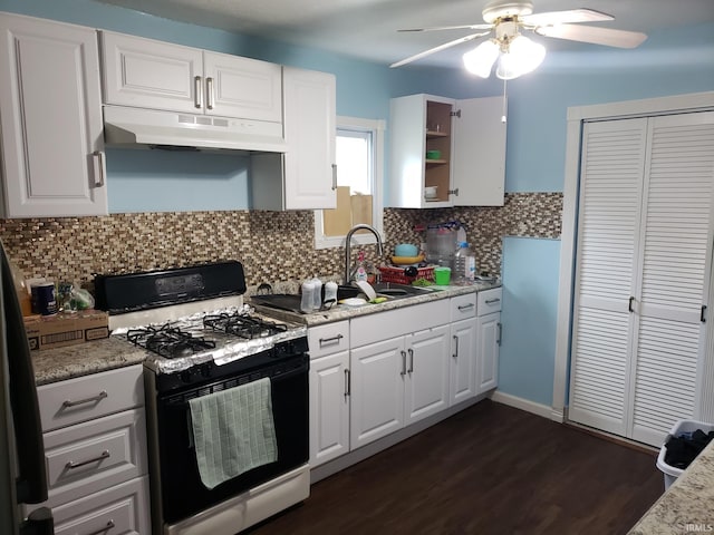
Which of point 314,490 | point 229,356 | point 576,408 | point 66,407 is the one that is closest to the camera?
point 66,407

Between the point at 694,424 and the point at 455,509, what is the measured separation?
119cm

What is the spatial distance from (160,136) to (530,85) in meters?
2.52

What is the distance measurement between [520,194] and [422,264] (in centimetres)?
85

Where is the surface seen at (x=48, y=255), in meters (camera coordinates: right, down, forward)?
(-1.35, -0.05, 2.39)

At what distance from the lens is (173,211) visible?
2795 millimetres

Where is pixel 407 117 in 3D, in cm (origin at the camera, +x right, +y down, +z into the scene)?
(35, -104, 376)

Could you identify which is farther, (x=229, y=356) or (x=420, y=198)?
(x=420, y=198)

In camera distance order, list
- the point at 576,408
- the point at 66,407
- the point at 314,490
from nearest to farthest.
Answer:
the point at 66,407 < the point at 314,490 < the point at 576,408

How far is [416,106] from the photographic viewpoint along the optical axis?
3693 mm

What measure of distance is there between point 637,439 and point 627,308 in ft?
2.70

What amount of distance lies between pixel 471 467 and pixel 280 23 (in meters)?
2.63

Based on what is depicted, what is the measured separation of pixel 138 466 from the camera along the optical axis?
7.07 ft

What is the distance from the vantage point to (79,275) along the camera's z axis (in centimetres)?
249

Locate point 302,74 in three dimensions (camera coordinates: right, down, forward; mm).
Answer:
(-287, -1027, 2889)

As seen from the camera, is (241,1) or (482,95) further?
(482,95)

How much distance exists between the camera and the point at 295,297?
10.5ft

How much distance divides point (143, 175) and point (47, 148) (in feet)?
1.89

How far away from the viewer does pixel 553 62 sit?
136 inches

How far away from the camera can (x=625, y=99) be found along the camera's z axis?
323cm

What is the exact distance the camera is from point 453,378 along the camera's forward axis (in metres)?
3.65

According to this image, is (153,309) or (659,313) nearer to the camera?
(153,309)

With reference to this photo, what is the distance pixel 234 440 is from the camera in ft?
7.55
